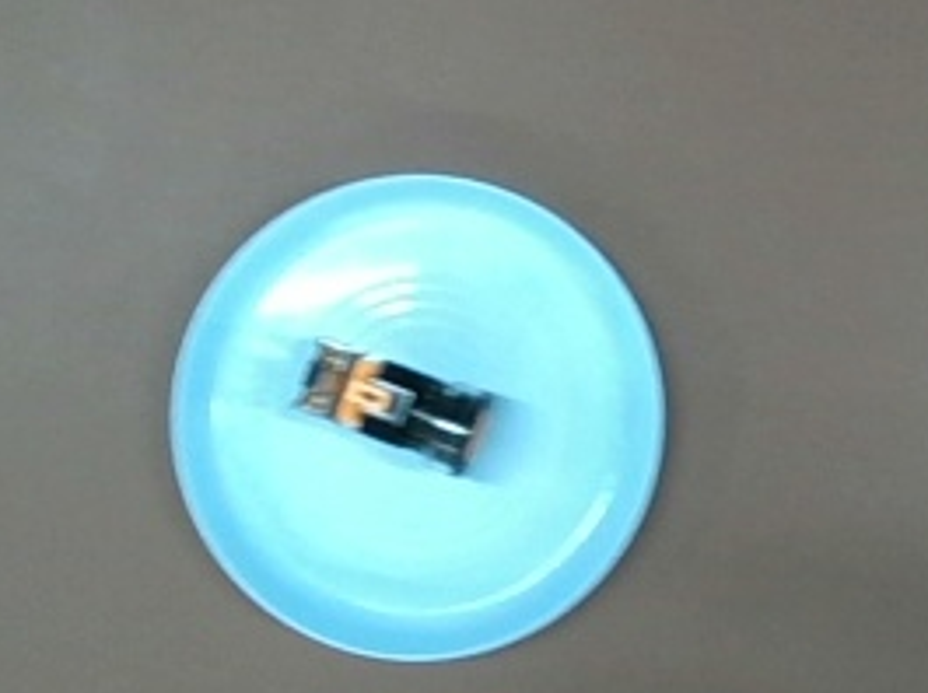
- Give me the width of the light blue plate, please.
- 0.189m.
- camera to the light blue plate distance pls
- 0.531m.
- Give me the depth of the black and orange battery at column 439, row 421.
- 0.511m.
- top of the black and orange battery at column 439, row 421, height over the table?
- 0.034m.
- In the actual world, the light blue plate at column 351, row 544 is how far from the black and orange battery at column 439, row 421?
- 0.065m.
